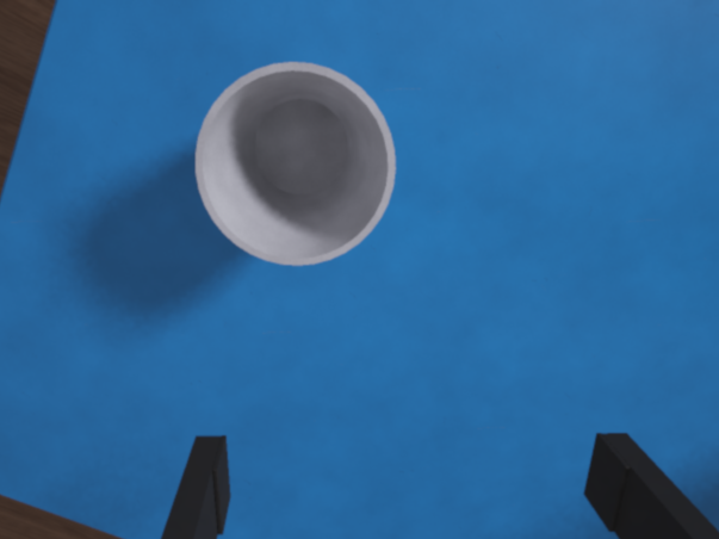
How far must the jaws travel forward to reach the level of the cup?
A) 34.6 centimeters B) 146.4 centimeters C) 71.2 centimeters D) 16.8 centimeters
D) 16.8 centimeters
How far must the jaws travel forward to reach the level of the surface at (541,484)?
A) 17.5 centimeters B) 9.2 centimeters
A) 17.5 centimeters
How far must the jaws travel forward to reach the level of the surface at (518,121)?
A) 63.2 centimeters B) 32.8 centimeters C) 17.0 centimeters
C) 17.0 centimeters
